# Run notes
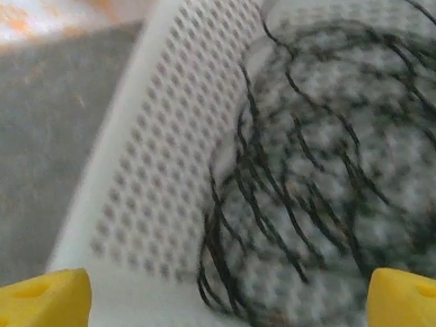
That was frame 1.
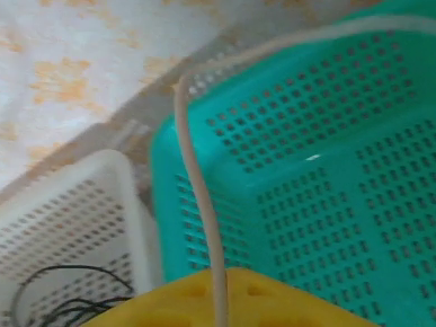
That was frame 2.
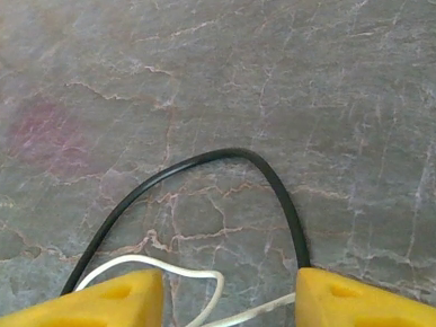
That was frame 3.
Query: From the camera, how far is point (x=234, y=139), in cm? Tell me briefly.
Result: In camera coordinates, point (x=234, y=139) has a depth of 16.0 cm.
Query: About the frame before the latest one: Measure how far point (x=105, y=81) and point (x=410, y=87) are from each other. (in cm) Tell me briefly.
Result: Taking depth into account, point (x=105, y=81) and point (x=410, y=87) are 26.6 cm apart.
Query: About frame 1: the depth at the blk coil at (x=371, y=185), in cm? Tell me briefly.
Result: The blk coil at (x=371, y=185) lies at roughly 28.2 cm from the camera.
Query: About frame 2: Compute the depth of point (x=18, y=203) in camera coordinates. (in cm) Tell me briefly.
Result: The camera sees point (x=18, y=203) at a depth of 42.1 cm.
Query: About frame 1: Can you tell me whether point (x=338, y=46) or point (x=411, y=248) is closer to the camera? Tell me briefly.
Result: Between point (x=411, y=248) and point (x=338, y=46), the nearer to the camera turns out to be point (x=411, y=248).
